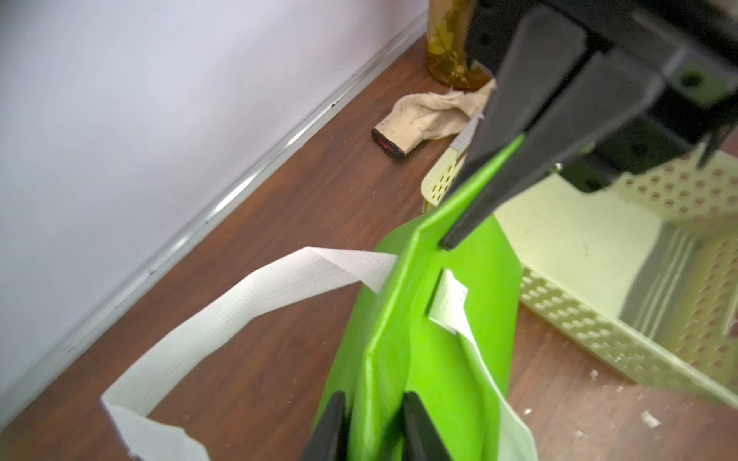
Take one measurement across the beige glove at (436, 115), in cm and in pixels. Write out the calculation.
Real size ≈ 6.6 cm
Edge pixels: (426, 93), (446, 136)
Size in pixels = √((446 - 426)² + (136 - 93)²) = 47 px
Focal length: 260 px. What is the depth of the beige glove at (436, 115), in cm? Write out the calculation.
Distance from the camera = focal length × real size / size in pixels = 260 × 6.6 / 47 = 36.5 cm
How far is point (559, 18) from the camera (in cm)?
9.0
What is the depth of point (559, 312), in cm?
26.0
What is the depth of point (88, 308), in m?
0.325
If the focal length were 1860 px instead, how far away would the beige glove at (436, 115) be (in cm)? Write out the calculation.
Distance from the camera = focal length × real size / size in pixels = 1860 × 6.6 / 47 = 261.2 cm
